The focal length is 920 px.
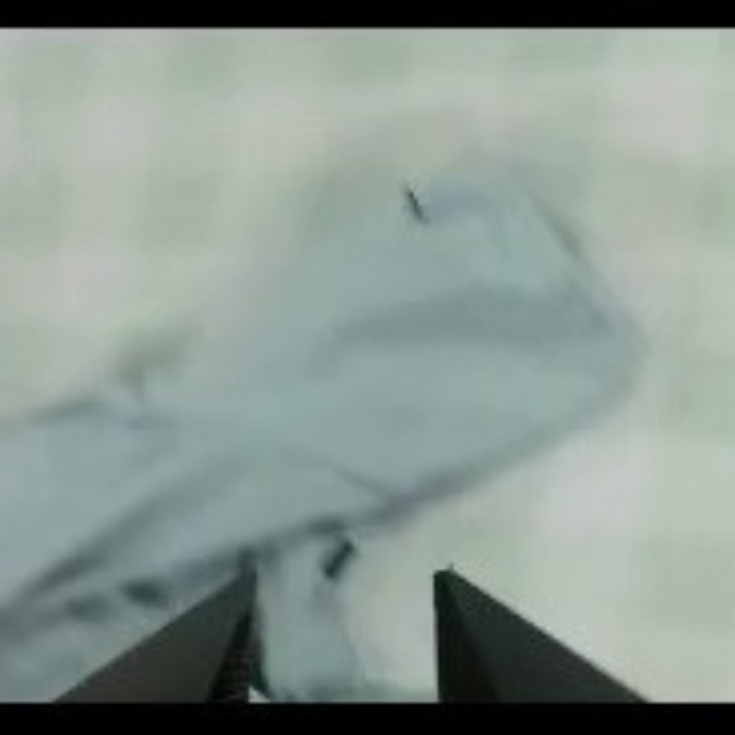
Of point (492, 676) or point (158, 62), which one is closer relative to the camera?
point (492, 676)

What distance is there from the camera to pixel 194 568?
407 millimetres

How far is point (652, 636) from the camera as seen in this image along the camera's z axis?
35.4 cm

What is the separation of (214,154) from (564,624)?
25.5cm

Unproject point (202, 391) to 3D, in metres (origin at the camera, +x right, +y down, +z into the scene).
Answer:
(-0.074, 0.011, 0.411)

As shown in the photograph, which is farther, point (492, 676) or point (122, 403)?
point (122, 403)

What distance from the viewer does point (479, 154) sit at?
389 mm

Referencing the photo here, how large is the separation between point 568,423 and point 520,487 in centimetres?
3.2

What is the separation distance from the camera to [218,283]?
0.416m

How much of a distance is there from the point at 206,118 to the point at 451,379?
0.549ft

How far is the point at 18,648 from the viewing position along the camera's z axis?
0.423m

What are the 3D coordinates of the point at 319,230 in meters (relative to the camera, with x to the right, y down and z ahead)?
(-0.021, -0.060, 0.405)

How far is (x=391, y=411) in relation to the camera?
388mm

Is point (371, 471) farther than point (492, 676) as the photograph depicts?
Yes

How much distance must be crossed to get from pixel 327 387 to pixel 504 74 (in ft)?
0.491

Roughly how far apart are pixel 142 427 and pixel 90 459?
0.030m

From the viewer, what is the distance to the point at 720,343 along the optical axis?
35.4 centimetres

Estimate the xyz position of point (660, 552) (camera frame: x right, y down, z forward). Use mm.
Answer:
(113, 71, 354)

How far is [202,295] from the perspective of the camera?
41.7 cm

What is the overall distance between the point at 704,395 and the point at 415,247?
0.130m

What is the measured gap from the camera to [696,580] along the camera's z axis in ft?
1.149
